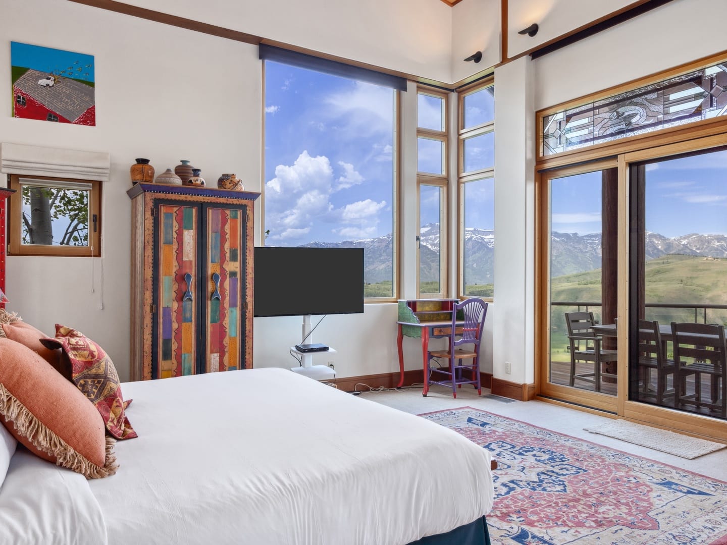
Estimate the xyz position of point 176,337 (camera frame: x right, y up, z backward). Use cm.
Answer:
(-133, -47, -379)

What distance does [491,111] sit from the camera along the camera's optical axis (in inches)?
215

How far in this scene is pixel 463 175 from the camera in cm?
572

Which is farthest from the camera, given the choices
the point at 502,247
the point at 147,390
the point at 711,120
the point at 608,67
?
the point at 502,247

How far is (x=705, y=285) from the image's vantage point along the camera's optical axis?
3.71m

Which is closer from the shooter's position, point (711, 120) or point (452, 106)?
point (711, 120)

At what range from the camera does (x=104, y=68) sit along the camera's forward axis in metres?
3.98

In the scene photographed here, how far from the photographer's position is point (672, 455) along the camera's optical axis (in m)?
3.31

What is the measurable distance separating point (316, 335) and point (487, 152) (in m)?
2.60

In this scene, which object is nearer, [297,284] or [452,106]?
[297,284]

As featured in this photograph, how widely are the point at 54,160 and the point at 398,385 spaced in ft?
11.7

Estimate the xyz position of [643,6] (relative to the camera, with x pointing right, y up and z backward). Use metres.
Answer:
(2.12, 2.01, -4.01)

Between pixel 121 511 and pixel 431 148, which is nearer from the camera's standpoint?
pixel 121 511

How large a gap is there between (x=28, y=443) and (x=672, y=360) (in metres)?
4.02

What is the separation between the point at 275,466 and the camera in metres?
1.58

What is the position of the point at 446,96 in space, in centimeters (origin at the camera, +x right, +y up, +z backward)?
(91, 193, -583)

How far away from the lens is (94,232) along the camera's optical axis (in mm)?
3957

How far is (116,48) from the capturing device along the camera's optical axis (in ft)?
13.2

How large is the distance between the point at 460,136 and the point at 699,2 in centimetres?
249

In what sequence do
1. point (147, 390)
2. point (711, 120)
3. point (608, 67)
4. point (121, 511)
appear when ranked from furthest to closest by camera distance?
point (608, 67) > point (711, 120) > point (147, 390) > point (121, 511)

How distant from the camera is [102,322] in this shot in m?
3.95

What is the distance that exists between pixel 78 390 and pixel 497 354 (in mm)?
4153

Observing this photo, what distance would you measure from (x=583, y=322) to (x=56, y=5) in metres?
4.81
